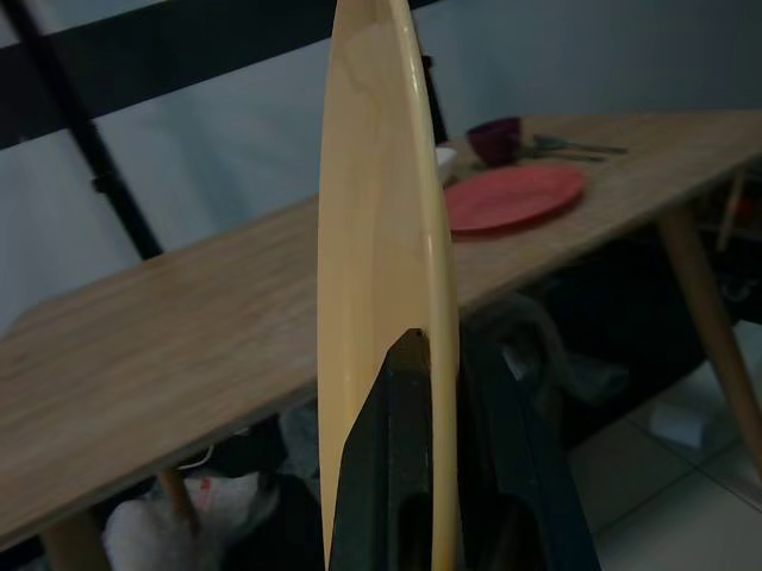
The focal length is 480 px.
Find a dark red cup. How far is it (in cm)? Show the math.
Pixel: (492, 139)
Edge pixels: (472, 148), (521, 138)
Span in pixels = √((521 - 472)² + (148 - 138)²) = 50 px
Physical span ≈ 8.2 cm
Depth = focal length · physical span / span in pixels = 480 · 8.2 / 50 = 78.7 cm
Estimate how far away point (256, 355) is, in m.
0.44
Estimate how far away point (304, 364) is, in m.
0.41
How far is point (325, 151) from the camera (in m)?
0.20
